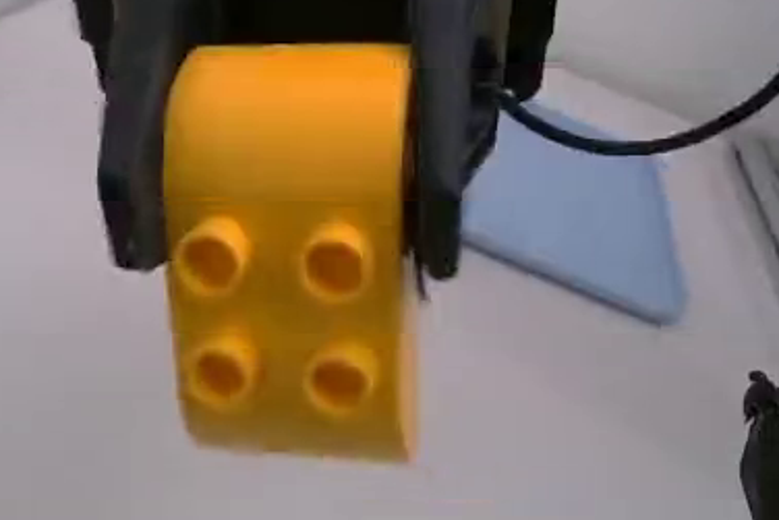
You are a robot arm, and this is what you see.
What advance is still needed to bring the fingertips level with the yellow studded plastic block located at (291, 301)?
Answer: 1.2 centimetres.
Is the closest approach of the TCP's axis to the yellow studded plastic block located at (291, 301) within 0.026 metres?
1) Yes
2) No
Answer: 1) Yes
